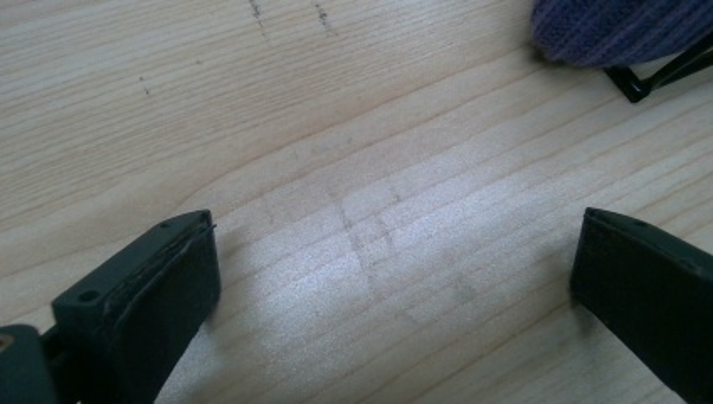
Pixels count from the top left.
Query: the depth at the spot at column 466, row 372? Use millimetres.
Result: about 96 millimetres
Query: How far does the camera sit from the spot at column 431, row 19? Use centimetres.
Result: about 13.1 centimetres
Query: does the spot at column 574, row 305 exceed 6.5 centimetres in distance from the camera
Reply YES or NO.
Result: YES
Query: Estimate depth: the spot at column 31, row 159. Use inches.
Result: about 4.5 inches
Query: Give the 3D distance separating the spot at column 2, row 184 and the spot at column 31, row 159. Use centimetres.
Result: about 1.0 centimetres
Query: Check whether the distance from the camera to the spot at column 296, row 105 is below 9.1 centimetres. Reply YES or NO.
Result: NO
